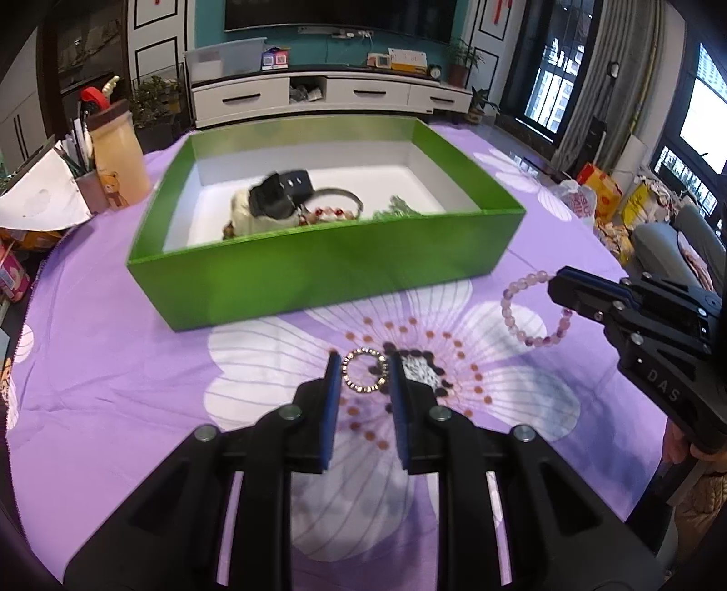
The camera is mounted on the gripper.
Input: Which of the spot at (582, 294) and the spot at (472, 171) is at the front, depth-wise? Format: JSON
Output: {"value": "spot at (582, 294)"}
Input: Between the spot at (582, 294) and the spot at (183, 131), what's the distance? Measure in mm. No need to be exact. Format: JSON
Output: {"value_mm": 2080}
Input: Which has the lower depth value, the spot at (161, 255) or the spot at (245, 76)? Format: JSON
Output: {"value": "spot at (161, 255)"}
